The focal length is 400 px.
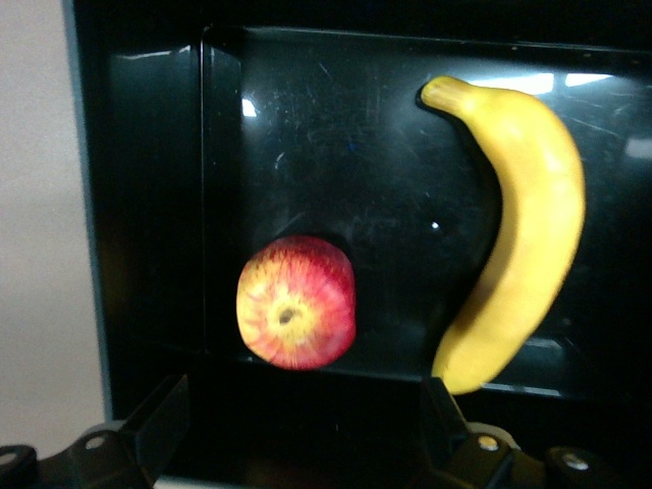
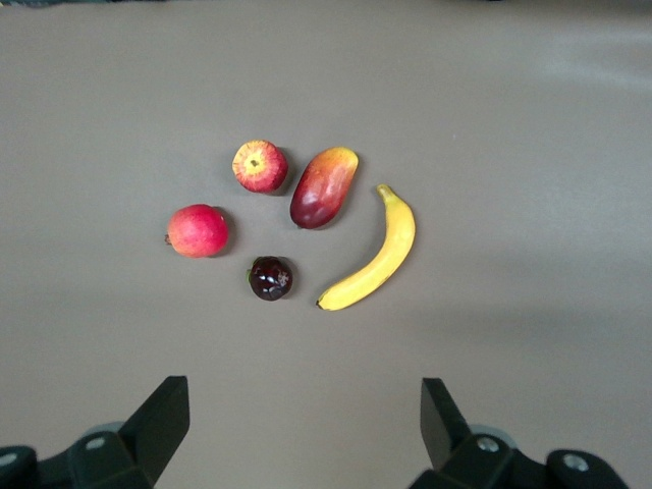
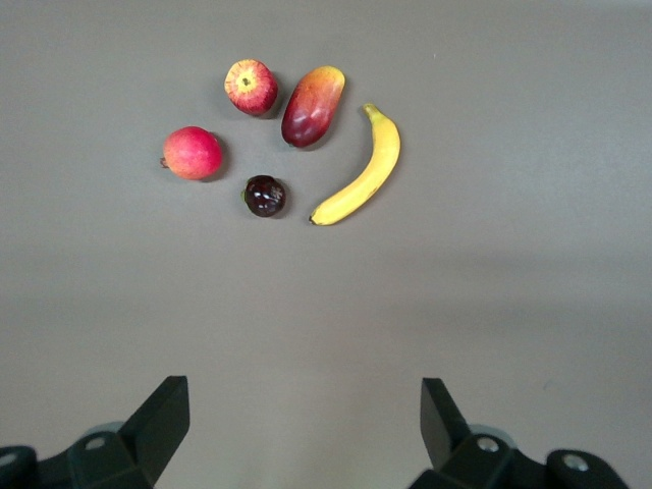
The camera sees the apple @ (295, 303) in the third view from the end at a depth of 0.198 m.
